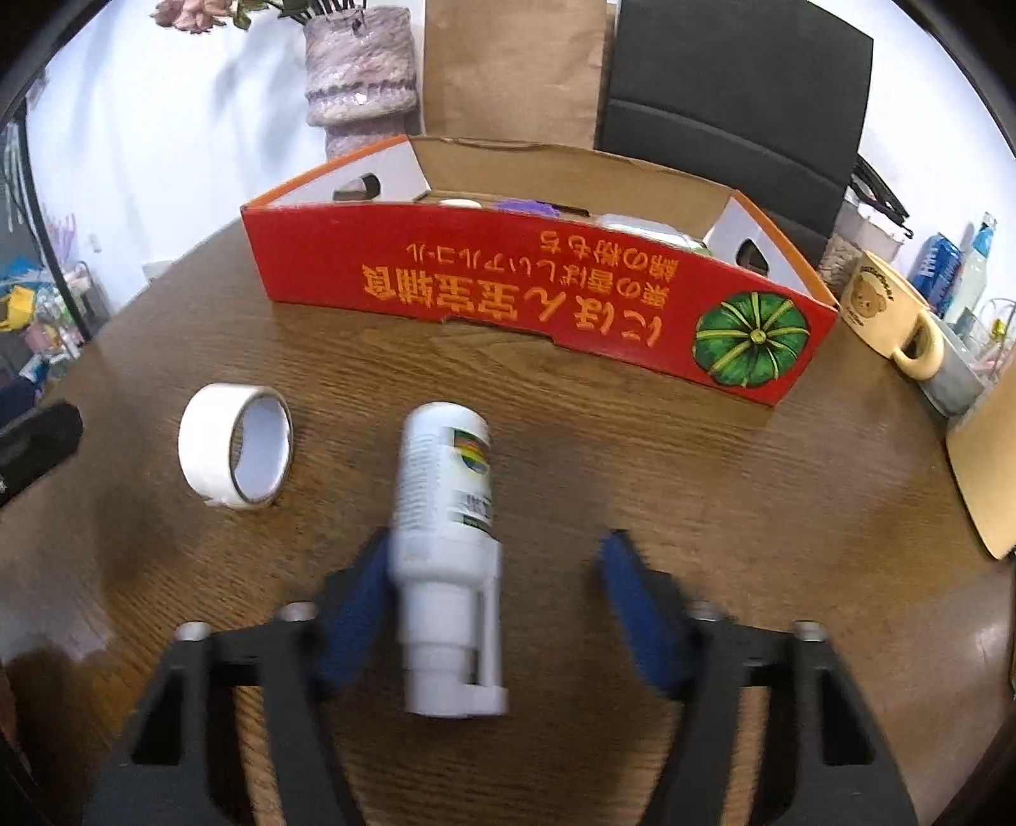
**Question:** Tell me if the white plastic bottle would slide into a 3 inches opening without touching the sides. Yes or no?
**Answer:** yes

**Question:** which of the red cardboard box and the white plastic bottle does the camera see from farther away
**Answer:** the red cardboard box

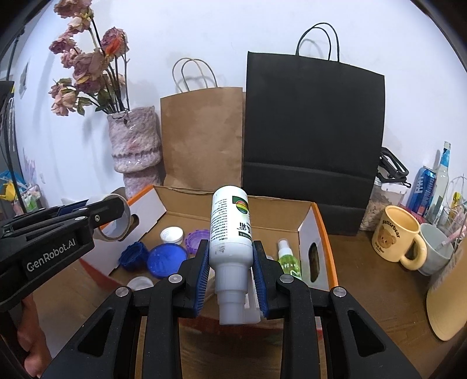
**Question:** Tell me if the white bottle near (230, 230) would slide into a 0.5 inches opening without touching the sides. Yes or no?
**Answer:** no

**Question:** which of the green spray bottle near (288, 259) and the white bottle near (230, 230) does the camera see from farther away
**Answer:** the green spray bottle

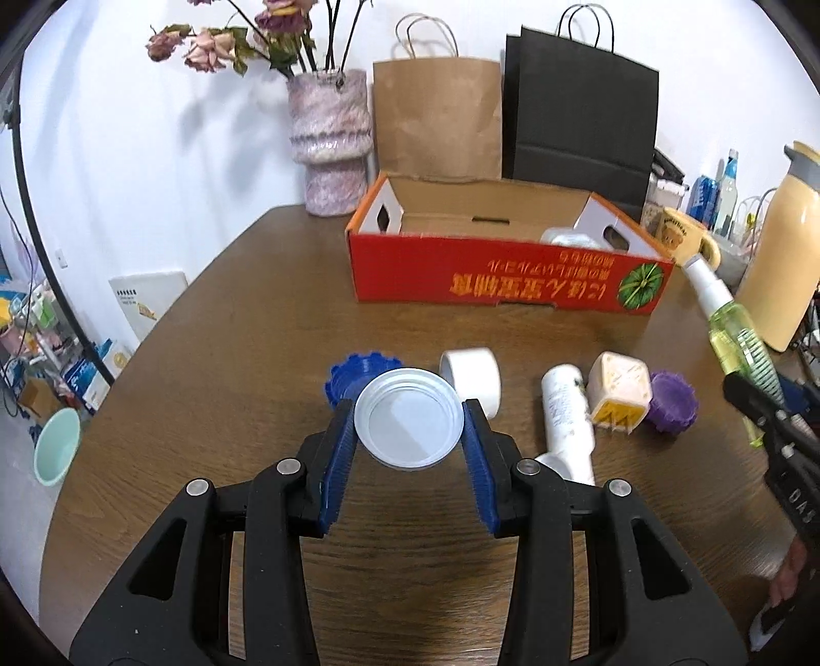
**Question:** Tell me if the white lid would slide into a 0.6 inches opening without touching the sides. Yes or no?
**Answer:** no

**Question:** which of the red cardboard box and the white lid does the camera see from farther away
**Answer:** the red cardboard box

